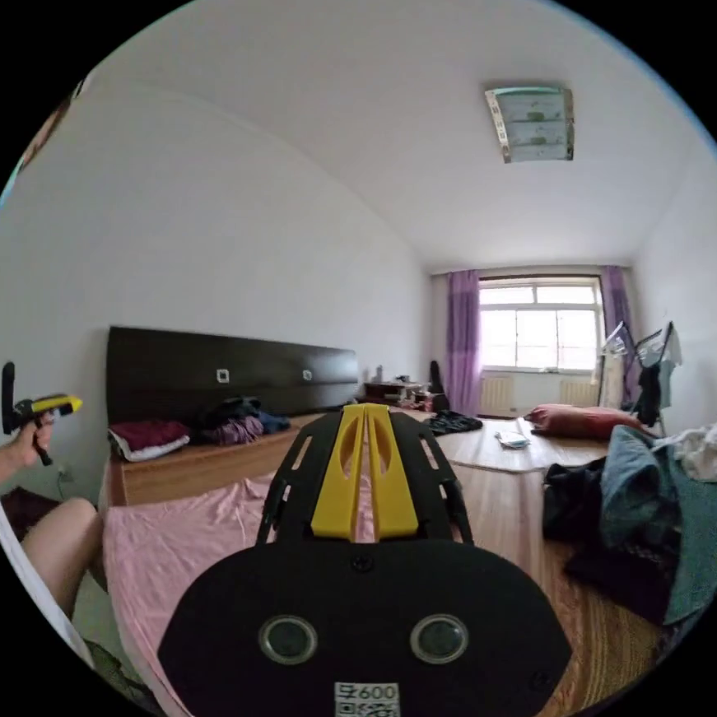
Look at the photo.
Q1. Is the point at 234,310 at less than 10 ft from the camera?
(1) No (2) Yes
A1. 2

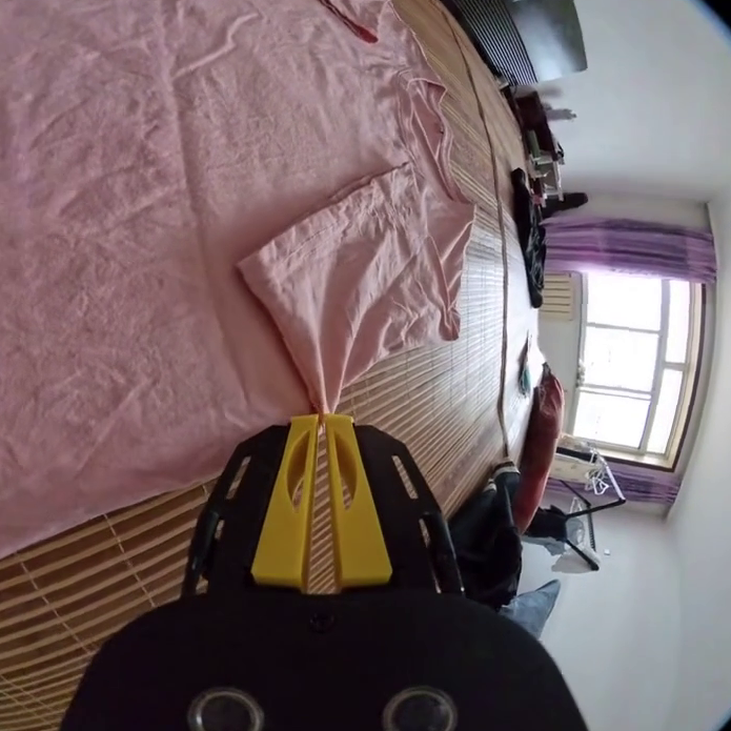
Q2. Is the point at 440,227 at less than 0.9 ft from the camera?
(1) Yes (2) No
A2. 2

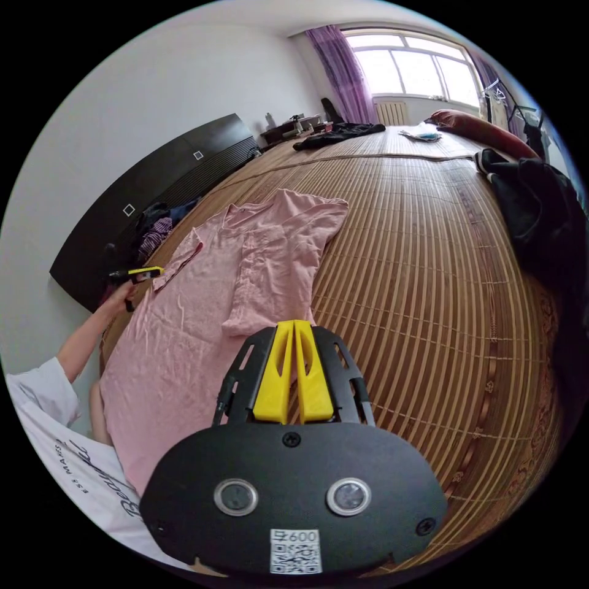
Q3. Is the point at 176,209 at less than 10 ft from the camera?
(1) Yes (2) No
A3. 1

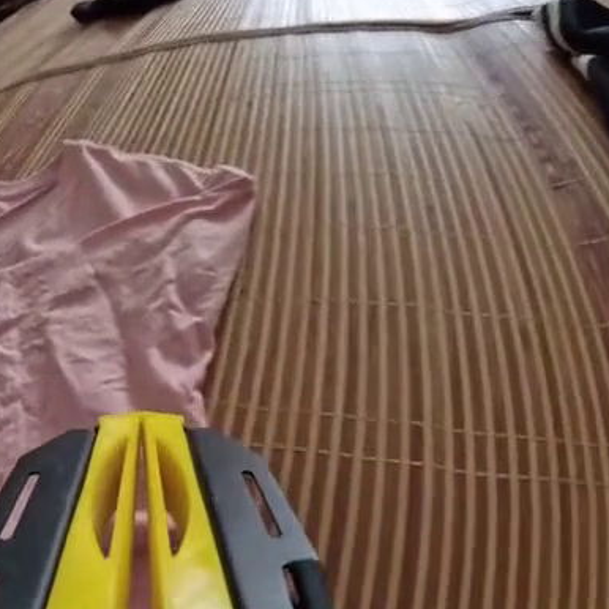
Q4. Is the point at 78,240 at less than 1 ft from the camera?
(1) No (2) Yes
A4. 1

